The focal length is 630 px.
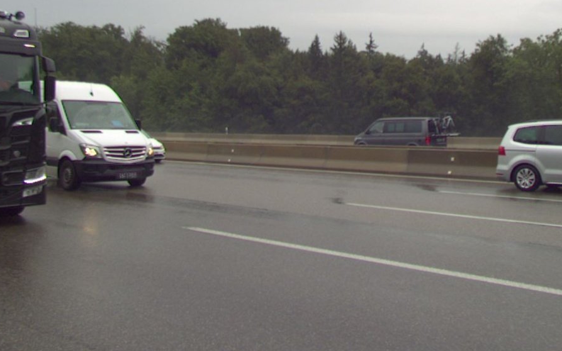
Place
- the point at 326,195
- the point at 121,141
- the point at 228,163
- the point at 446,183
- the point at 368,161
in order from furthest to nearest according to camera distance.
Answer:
the point at 228,163 > the point at 368,161 > the point at 446,183 > the point at 121,141 > the point at 326,195

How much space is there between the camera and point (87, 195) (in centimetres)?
1456

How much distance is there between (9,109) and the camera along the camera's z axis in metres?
9.91

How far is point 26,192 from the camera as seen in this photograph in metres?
9.99

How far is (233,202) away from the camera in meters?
12.5

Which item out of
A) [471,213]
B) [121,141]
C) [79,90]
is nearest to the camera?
[471,213]

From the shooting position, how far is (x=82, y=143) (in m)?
14.6

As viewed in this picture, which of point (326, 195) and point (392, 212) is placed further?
point (326, 195)

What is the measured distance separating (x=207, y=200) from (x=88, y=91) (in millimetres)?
5704

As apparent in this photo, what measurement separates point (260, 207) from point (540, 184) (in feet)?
23.3

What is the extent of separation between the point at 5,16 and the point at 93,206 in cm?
376

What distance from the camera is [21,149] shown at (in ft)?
32.5

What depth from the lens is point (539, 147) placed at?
46.9 ft

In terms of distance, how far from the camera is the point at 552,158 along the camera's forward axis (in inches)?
554

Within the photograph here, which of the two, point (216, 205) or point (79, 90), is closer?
point (216, 205)

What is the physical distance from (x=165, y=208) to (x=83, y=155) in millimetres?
3964

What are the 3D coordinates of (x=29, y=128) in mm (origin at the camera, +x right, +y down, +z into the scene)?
(-3831, -721, 9821)

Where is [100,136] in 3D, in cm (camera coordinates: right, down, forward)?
(-424, -92, 1505)

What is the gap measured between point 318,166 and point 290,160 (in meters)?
1.59

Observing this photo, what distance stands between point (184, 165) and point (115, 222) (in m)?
12.9

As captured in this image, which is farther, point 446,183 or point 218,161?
point 218,161

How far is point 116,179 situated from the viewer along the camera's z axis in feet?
48.8

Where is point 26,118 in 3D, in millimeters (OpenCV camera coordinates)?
(-3915, -867, 9882)
